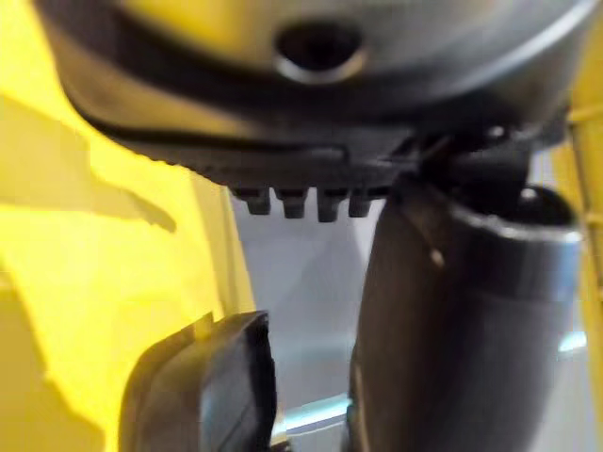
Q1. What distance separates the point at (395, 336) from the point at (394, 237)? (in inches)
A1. About 0.9 in.

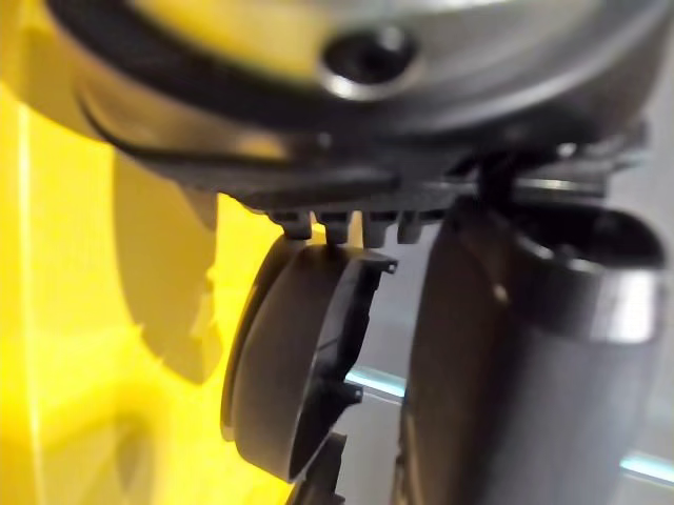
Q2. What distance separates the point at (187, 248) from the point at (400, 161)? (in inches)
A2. About 3.1 in.

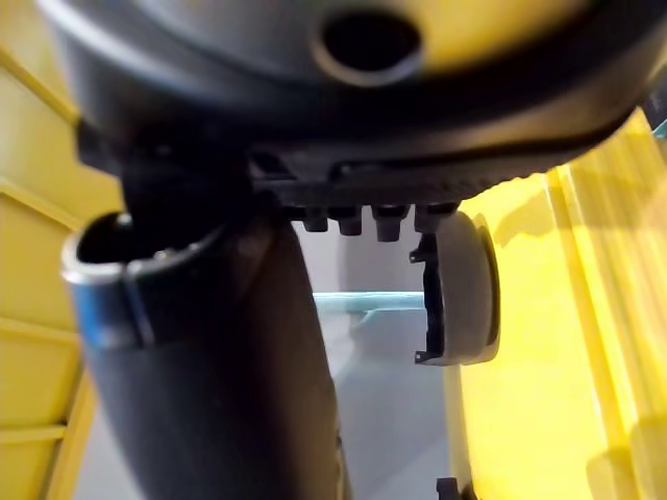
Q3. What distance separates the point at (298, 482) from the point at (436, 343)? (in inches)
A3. About 5.8 in.

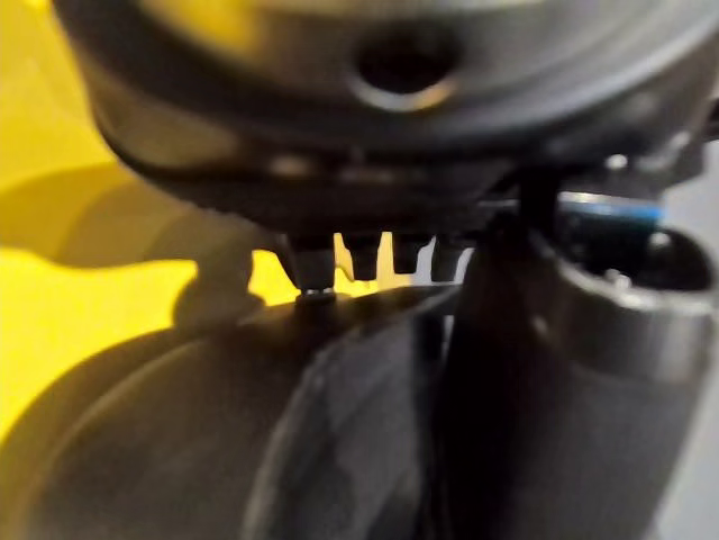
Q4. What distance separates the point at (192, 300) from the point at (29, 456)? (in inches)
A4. About 1.8 in.

